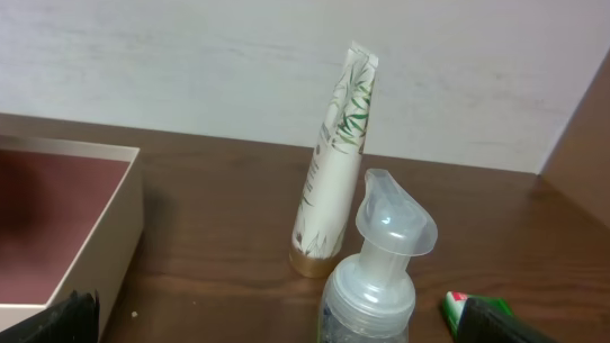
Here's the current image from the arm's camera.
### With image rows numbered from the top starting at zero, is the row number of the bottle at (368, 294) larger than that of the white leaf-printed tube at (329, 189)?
yes

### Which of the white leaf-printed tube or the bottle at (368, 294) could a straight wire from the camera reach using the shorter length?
the bottle

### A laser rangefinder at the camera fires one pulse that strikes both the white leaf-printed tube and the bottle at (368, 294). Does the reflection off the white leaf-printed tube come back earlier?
no

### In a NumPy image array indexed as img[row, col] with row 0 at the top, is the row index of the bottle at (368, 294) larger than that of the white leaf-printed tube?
yes

